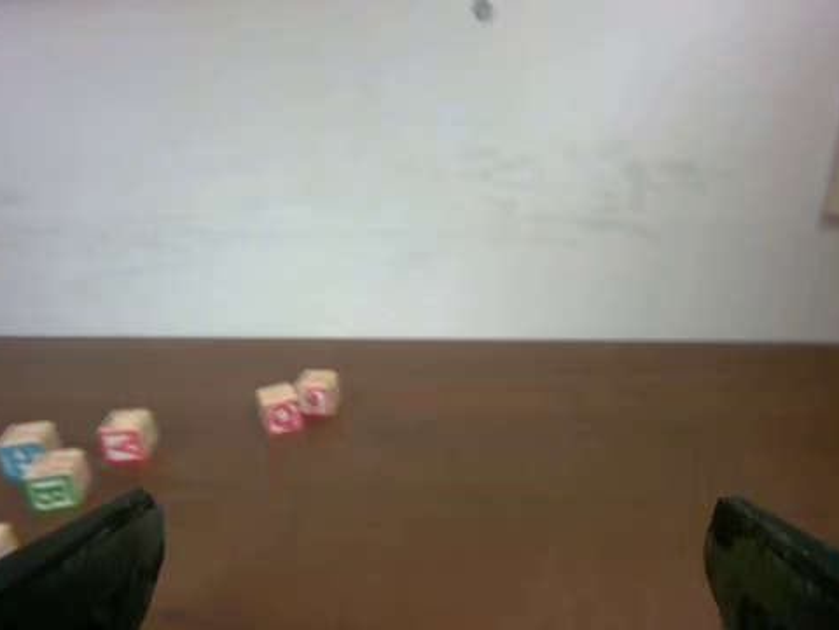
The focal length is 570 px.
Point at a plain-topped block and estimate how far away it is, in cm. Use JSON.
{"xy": [128, 429], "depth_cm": 44.2}
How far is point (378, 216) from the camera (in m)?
0.605
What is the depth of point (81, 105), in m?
0.585
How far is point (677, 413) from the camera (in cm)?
49.2
